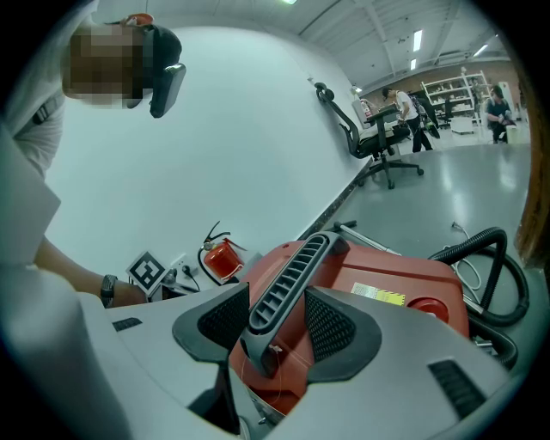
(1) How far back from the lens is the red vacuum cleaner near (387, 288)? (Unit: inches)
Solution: Somewhere near 3.3 inches.
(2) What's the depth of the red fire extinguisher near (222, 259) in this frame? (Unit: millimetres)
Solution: Looks like 482 millimetres.
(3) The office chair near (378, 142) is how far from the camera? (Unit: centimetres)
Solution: Somewhere near 81.9 centimetres.
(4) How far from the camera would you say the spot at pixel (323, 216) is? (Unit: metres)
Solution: Close to 0.989 metres.
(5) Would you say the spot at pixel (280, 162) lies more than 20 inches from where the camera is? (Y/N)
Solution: Y
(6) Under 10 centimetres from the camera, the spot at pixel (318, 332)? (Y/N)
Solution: Y
